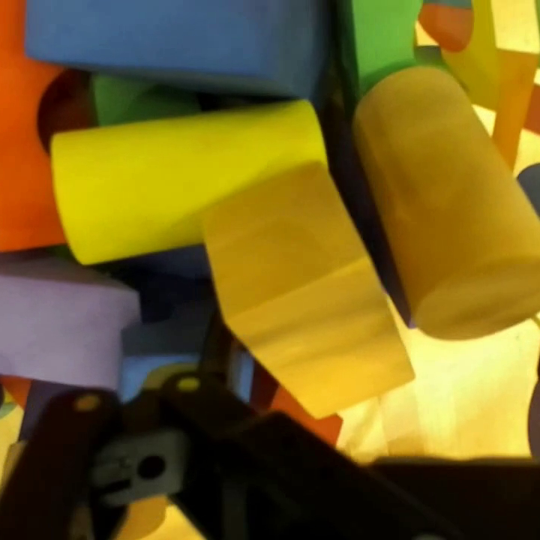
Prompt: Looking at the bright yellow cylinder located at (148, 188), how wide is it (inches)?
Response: 1.4 inches.

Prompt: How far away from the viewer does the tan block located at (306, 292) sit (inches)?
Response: 5.2 inches.

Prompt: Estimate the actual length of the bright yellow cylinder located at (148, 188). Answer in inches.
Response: 2.8 inches.

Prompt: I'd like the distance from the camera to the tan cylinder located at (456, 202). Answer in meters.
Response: 0.135 meters.

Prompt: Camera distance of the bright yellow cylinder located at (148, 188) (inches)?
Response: 5.9 inches.

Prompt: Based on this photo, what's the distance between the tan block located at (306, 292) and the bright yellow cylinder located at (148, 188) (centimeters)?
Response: 5.3 centimeters.

